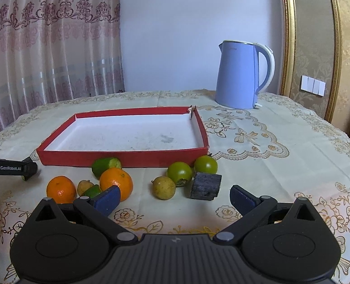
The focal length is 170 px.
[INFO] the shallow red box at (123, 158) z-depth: 9.6 inches
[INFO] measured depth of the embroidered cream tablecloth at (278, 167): 10.0 inches
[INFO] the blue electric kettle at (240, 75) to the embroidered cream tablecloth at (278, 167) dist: 13.4 inches
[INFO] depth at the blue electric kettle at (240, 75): 18.8 inches
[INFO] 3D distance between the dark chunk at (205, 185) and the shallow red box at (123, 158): 5.0 inches
